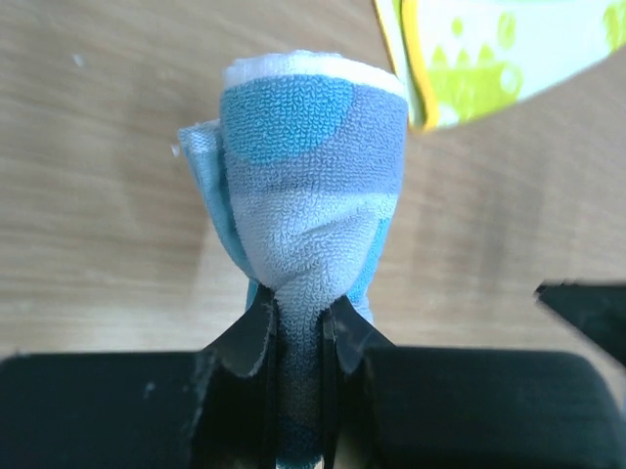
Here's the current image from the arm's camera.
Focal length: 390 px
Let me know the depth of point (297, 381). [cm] 10.1
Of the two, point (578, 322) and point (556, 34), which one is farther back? point (556, 34)
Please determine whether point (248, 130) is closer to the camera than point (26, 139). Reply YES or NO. YES.
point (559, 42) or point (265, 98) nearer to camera point (265, 98)
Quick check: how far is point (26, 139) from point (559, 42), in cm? 49.6
